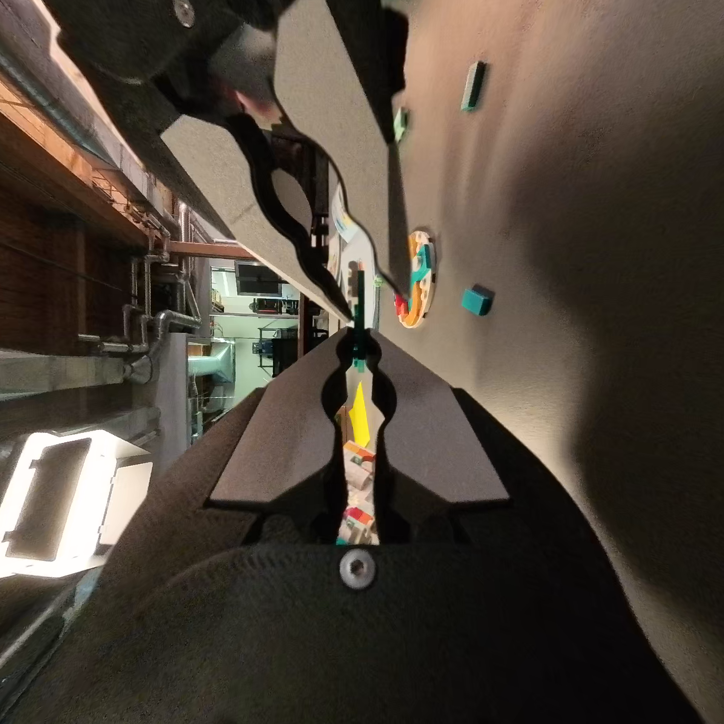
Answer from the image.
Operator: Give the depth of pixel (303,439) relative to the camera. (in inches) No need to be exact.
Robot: 3 inches.
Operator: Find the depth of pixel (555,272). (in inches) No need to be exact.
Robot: 4 inches.
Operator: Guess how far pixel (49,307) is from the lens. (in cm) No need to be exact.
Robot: 340 centimeters.
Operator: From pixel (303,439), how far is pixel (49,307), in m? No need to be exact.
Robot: 4.86 meters.
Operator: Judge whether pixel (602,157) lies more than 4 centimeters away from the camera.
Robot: Yes.
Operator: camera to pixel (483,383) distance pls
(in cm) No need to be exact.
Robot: 13 centimeters.
